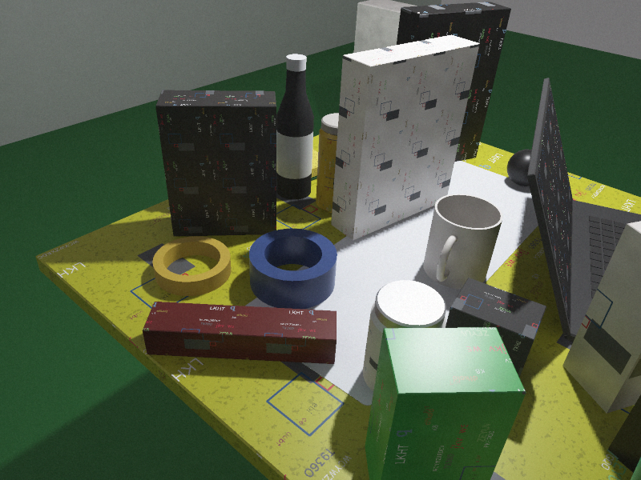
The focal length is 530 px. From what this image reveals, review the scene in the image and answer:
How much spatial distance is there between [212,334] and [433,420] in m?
0.279

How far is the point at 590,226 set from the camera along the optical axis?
85.7 cm

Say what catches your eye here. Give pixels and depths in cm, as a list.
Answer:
- mug (461, 239): 68.8 cm
- box (398, 130): 75.6 cm
- bottle (294, 134): 83.9 cm

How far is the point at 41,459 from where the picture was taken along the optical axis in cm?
127.0

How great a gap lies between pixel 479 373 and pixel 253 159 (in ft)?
1.499

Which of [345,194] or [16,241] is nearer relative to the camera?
[345,194]

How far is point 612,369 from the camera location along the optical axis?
55.5cm

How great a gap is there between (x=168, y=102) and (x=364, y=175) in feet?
0.926

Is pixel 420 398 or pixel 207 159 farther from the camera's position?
pixel 207 159

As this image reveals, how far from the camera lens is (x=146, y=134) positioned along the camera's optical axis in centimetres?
277.2

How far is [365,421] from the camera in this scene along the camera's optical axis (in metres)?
0.551

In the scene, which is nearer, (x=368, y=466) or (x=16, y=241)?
(x=368, y=466)

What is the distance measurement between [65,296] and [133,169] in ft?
2.909

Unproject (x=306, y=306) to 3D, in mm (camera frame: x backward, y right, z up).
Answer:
(-683, -18, -85)

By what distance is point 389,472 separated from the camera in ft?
1.431

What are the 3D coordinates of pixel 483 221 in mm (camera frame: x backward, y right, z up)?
(-751, 229, 26)

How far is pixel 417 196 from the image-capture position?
2.836ft

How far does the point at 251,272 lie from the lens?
68.9 cm
